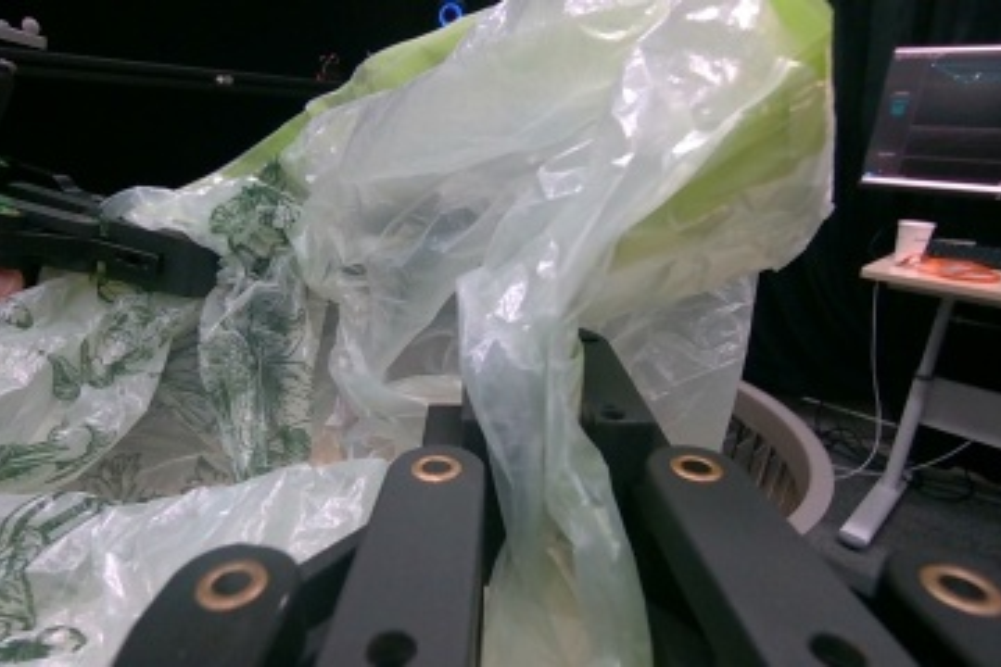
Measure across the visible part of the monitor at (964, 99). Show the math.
Real size ≈ 34.9 cm
Edges: (964, 48), (964, 193)
Size in pixels = 193 - 48 = 145 px
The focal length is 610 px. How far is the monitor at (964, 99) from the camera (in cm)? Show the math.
Depth = focal length × real size / size in pixels = 610 × 34.9 / 145 = 146.8 cm
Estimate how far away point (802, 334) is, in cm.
206.7
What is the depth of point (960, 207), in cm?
161.1
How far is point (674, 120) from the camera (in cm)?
8.4
